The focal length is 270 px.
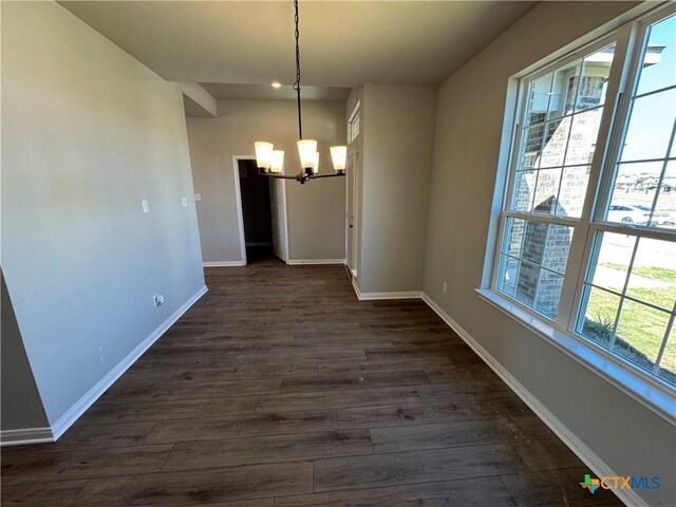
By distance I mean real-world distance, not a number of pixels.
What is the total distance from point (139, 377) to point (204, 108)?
12.5 feet

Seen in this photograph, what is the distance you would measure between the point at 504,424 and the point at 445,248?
1.81 metres

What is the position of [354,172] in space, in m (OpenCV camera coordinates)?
(0.25, -1.21, 4.02)

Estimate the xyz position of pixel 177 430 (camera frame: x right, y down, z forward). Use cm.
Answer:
(-102, 113, 171)

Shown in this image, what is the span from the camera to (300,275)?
4.77m

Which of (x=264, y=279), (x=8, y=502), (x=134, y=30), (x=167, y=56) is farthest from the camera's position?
(x=264, y=279)

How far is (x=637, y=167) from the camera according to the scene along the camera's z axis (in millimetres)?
1358

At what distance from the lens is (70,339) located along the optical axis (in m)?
1.78

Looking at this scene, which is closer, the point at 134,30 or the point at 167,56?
the point at 134,30

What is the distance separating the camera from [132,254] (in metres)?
2.44

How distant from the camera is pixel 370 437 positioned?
165 cm

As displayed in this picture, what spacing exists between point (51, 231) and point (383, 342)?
2663 millimetres

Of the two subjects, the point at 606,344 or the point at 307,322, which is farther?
the point at 307,322

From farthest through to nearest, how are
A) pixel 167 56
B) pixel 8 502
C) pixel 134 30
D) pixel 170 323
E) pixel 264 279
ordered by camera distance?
pixel 264 279 → pixel 170 323 → pixel 167 56 → pixel 134 30 → pixel 8 502

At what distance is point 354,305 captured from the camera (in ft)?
11.6

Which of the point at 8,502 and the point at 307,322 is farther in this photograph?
the point at 307,322

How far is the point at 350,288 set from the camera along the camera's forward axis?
4.11 m

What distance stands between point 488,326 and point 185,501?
239 cm

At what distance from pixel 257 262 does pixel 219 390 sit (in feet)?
12.3

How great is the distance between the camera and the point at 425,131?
3277 millimetres

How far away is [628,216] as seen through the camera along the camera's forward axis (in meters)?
1.39

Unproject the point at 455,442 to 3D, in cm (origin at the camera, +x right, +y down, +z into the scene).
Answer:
(71, 114, 162)

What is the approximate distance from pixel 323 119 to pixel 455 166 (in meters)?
2.89
